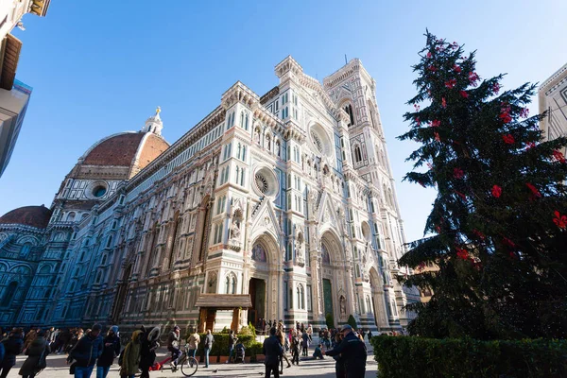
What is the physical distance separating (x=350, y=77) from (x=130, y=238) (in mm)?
44631

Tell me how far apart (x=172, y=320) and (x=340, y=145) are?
26637mm

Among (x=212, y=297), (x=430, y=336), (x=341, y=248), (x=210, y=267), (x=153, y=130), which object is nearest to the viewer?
(x=430, y=336)

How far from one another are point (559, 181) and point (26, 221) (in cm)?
6703

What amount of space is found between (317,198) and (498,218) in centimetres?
1851

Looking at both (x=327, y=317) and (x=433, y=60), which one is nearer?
(x=433, y=60)

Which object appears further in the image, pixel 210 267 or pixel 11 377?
pixel 210 267

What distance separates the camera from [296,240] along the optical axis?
19844 millimetres

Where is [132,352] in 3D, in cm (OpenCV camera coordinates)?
(-305, 331, 528)

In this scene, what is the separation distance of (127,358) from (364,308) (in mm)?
21977

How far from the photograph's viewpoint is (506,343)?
4566 mm

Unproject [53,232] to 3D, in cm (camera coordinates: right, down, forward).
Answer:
(-3931, 751, 4462)

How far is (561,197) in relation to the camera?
251 inches

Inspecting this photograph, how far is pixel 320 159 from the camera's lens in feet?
92.3

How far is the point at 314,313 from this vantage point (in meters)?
19.1

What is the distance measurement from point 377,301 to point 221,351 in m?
20.5

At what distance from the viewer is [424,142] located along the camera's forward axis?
931cm

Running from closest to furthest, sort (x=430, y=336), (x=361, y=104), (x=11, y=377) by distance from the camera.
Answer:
(x=430, y=336)
(x=11, y=377)
(x=361, y=104)

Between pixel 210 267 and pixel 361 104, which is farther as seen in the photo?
pixel 361 104

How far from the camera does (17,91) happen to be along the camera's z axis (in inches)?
215

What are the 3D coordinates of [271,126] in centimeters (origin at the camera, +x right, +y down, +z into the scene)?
(-108, -574, 2388)

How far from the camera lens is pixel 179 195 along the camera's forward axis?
77.5ft

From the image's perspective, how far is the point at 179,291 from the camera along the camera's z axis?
17.6 meters
